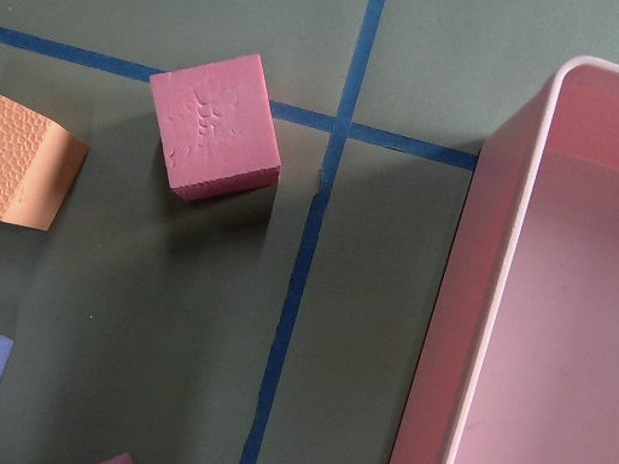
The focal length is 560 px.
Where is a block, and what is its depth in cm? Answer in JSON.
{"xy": [214, 115], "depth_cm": 29.5}
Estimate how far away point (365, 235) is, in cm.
34.9
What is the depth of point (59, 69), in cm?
35.6
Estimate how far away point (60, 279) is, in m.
0.352
